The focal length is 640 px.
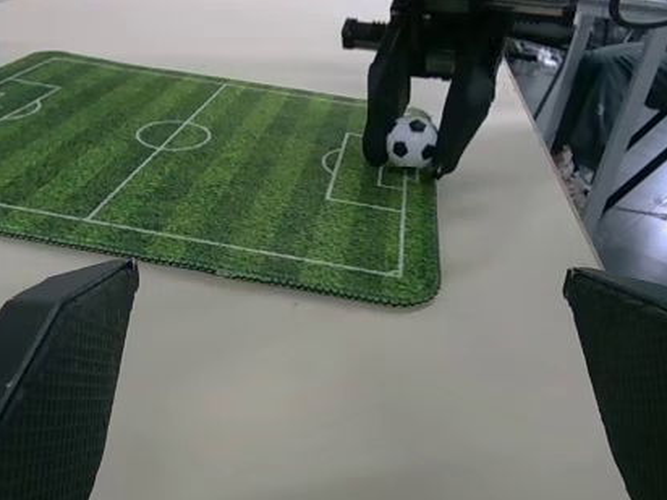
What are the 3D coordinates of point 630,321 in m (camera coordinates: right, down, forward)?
(0.039, 0.009, 0.085)

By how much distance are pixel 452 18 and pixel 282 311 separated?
0.163 meters

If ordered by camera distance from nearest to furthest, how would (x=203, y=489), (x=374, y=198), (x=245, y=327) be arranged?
(x=203, y=489)
(x=245, y=327)
(x=374, y=198)

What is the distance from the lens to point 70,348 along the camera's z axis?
2.88 inches

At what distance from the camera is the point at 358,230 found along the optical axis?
9.15 inches

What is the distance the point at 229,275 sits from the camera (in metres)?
0.198

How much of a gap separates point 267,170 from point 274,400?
5.20 inches

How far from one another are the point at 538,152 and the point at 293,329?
0.200m

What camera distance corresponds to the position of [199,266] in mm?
198

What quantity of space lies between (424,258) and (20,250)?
13.3 cm

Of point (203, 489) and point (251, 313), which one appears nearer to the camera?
point (203, 489)

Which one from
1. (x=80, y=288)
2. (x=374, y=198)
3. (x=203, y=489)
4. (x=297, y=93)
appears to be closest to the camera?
(x=80, y=288)

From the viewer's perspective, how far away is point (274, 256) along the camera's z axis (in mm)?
210

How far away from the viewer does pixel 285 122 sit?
32.1 centimetres

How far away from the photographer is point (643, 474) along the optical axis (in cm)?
8.1

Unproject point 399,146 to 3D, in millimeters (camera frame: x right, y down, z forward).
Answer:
(28, -45, 280)

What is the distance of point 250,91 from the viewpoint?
358 mm

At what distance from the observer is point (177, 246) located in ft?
0.679

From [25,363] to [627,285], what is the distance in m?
0.078

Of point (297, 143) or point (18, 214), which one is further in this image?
point (297, 143)

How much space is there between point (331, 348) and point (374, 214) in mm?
82

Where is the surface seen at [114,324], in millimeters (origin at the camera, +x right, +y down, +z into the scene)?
(-32, 11, 91)

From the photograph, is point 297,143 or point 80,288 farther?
point 297,143
